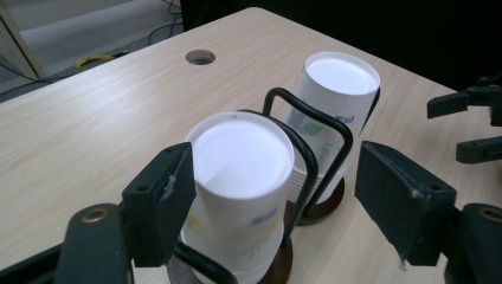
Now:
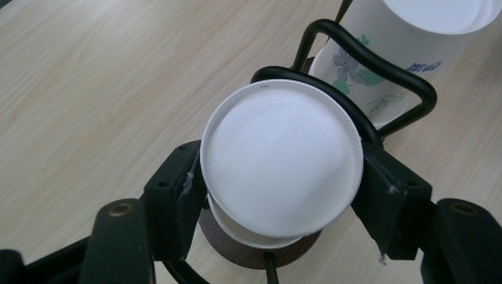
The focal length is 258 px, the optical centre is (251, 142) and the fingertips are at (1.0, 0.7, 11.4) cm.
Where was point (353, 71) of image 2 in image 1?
[300, 126]
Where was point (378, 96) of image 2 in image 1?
[320, 145]
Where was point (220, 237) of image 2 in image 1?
out of view
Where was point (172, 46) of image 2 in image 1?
[168, 124]
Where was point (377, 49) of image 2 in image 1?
[313, 105]
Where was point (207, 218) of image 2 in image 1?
[176, 264]
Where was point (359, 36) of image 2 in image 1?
[302, 100]
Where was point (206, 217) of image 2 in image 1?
[175, 263]
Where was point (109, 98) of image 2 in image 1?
[105, 158]
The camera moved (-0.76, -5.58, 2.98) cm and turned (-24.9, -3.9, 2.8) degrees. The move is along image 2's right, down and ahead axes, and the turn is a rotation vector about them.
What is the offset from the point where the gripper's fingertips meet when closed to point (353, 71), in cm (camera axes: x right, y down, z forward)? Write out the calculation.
In image 1: (300, 126)
Lens distortion: small
With the camera's turn undone = (300, 126) rotated by (24.9, 3.9, -2.8) degrees = (323, -3)
Disparity in y = -3 - 71 = -74 px
Pixels from centre = -3 - 142 = -145 px
Depth = (focal length * move down - pixels from centre * move ahead) / disparity = (258 * (-5.58) - (-145) * 2.98) / (-74) = (-1439.64 - (-432.1)) / (-74) = -1007.54 / (-74) = 13.6 cm
Right of the camera = (x - centre x) * depth / focal length = (353 - 251) * 13.6 / 258 = 5.4 cm
Down from the camera = (y - centre y) * depth / focal length = (71 - 142) * 13.6 / 258 = -3.7 cm
From the fingertips = (right, down, depth) - fingertips = (5.4, -3.7, 13.6) - (1.0, 0.7, 11.4) = (4.4, -4.4, 2.2) cm
Is that point where the fingertips would close? no
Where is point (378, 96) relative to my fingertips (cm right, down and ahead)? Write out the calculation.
In image 1: (320, 145)
Lens distortion: small
With the camera's turn undone = (320, 145) rotated by (24.9, 3.9, -2.8) degrees = (345, 20)
Disparity in y = 20 - 96 = -76 px
Pixels from centre = 20 - 142 = -122 px
Depth = (focal length * move down - pixels from centre * move ahead) / disparity = (258 * (-5.58) - (-122) * 2.98) / (-76) = (-1439.64 - (-363.56)) / (-76) = -1076.08 / (-76) = 14.2 cm
Right of the camera = (x - centre x) * depth / focal length = (378 - 251) * 14.2 / 258 = 7.0 cm
Down from the camera = (y - centre y) * depth / focal length = (96 - 142) * 14.2 / 258 = -2.5 cm
From the fingertips = (right, down, depth) - fingertips = (7.0, -2.5, 14.2) - (1.0, 0.7, 11.4) = (6.0, -3.2, 2.8) cm
Is that point where the fingertips would close? no
